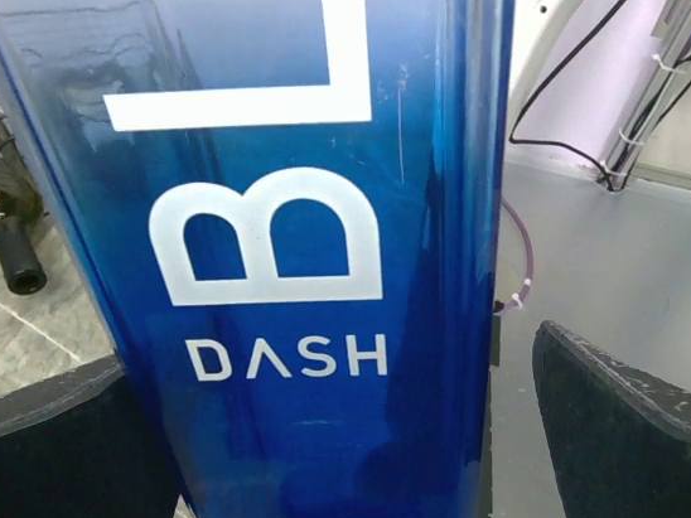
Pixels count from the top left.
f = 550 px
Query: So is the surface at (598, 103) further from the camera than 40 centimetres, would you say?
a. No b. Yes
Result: b
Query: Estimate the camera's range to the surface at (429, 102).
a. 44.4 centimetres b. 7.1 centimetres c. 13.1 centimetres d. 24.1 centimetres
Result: b
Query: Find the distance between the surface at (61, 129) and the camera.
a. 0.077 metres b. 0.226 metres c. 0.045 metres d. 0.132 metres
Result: a
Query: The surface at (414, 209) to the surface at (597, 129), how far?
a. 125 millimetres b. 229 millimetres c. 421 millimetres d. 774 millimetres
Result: d
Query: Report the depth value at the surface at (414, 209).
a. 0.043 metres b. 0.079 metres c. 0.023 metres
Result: b
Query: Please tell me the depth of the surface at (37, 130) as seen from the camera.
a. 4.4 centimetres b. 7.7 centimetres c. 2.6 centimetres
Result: b
